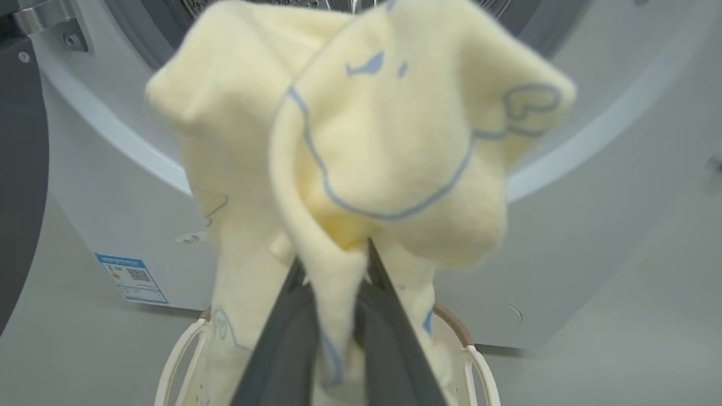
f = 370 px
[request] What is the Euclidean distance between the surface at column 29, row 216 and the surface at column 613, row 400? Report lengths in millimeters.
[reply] 667
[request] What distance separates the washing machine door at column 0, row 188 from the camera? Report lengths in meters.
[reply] 0.222
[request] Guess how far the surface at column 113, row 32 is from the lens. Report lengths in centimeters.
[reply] 25.8
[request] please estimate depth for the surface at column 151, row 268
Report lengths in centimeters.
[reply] 44.7
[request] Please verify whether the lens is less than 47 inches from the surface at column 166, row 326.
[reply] Yes.
